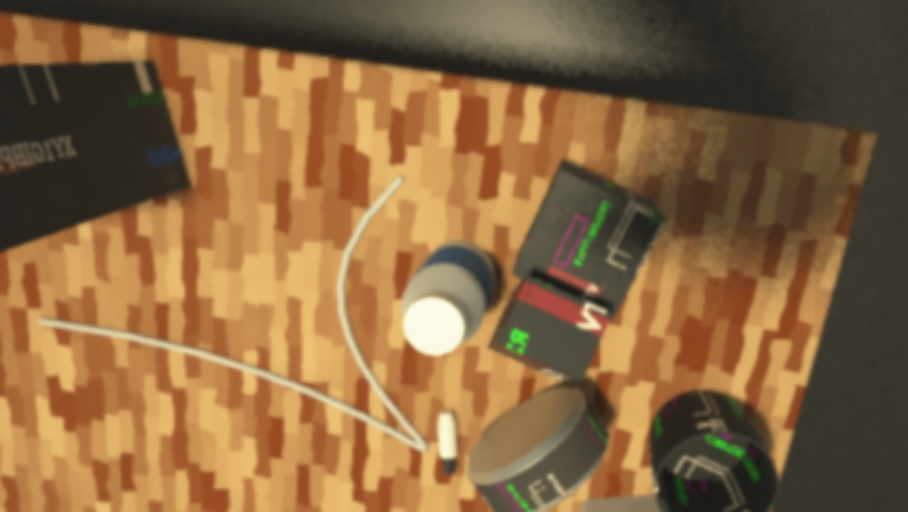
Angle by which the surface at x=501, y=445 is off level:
90 deg
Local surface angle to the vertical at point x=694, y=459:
90 deg
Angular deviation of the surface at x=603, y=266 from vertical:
90 deg
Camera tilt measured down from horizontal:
73 deg
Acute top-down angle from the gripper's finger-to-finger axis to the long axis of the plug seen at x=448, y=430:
90 deg
